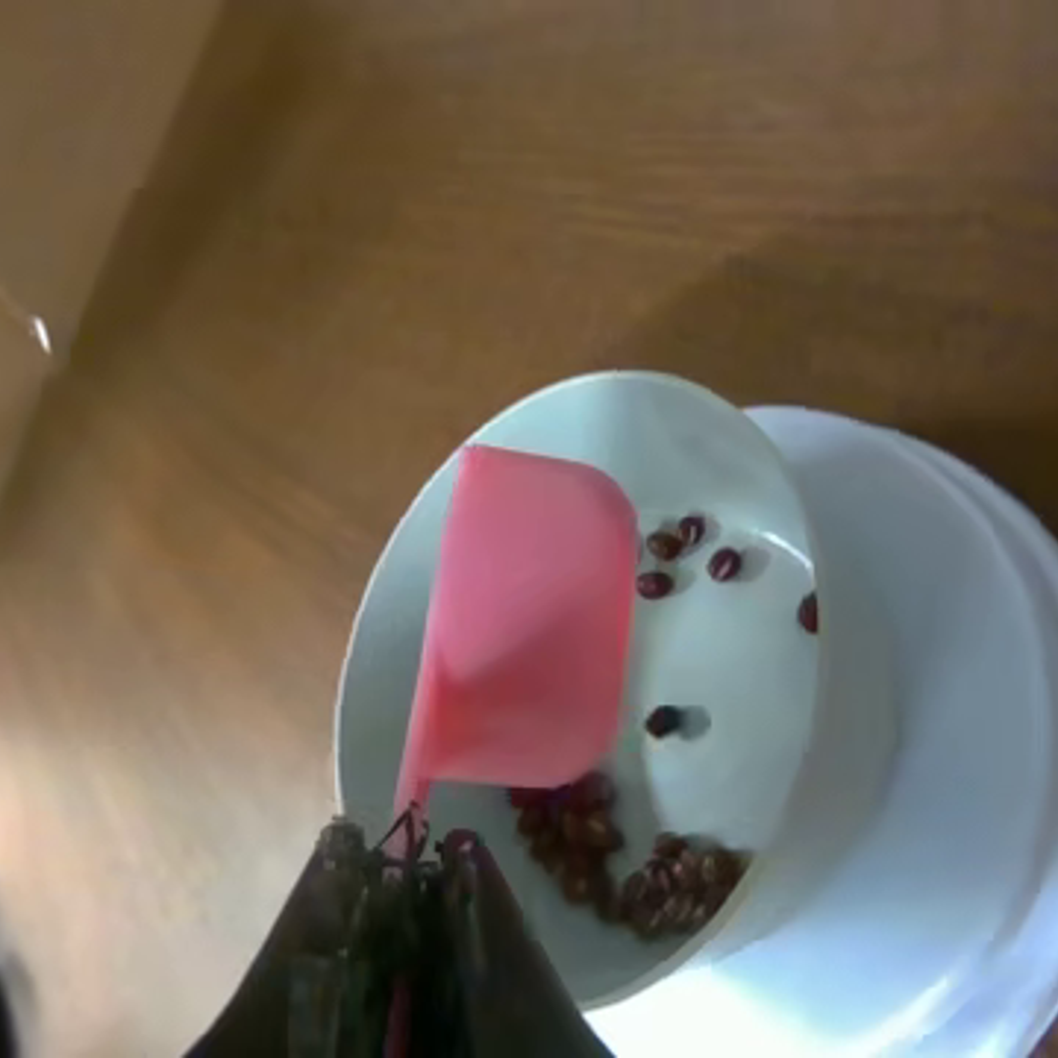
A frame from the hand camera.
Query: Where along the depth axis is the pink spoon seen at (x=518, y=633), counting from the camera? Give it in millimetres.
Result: About 110 millimetres
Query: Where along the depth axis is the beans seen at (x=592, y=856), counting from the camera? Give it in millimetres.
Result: About 205 millimetres
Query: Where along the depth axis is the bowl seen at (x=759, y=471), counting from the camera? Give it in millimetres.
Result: About 164 millimetres
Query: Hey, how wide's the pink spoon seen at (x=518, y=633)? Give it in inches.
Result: About 0.9 inches
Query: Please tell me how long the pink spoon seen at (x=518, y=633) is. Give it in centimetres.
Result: About 4.0 centimetres
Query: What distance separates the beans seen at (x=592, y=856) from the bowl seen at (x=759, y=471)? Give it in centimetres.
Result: About 9.3 centimetres
